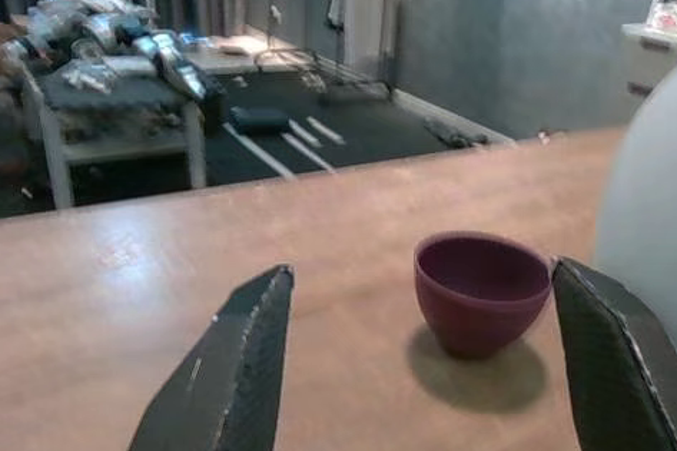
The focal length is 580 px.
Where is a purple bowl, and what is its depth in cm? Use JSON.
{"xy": [483, 308], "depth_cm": 36.4}
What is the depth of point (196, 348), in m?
0.081
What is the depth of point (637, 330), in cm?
7.9
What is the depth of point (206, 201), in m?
0.593
